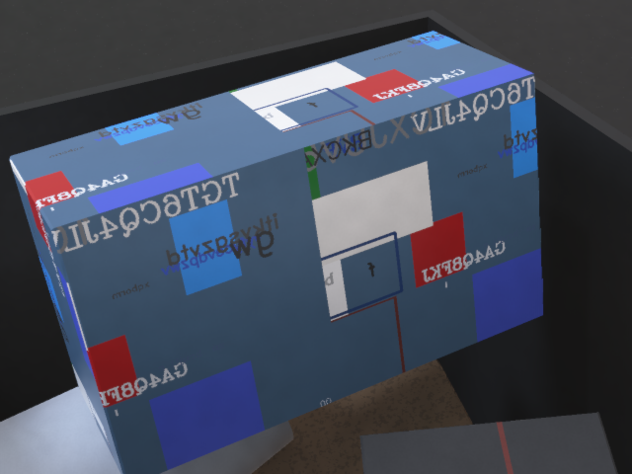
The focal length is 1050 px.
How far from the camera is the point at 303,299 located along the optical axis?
13.53 inches

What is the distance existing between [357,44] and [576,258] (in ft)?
0.46

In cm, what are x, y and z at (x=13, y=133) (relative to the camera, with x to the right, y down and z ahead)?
(-12.5, -4.3, 43.2)

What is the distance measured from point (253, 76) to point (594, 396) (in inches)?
8.12

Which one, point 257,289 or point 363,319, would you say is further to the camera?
point 363,319

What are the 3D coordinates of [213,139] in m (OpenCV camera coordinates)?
(-0.033, -0.031, 0.337)

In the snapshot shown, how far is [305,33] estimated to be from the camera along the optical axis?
128.29 inches

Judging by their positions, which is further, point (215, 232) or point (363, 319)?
point (363, 319)

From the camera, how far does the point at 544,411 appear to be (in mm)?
499

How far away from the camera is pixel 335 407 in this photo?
449 mm

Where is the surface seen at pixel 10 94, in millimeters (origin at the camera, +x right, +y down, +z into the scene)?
(-865, -404, 2966)

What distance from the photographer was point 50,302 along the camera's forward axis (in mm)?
483

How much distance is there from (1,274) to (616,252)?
10.35 inches

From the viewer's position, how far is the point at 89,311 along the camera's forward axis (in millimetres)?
311

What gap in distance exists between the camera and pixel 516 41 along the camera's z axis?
3.16 m

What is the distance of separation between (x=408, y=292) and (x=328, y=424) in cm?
10.4

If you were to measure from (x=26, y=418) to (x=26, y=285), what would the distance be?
0.09 m

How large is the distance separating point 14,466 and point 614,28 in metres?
3.12

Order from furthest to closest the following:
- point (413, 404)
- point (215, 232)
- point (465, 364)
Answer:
point (465, 364) → point (413, 404) → point (215, 232)

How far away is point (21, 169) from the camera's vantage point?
33.7 cm

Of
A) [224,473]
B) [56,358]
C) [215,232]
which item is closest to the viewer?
[215,232]

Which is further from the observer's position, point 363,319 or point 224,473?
point 224,473

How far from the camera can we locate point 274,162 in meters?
0.32
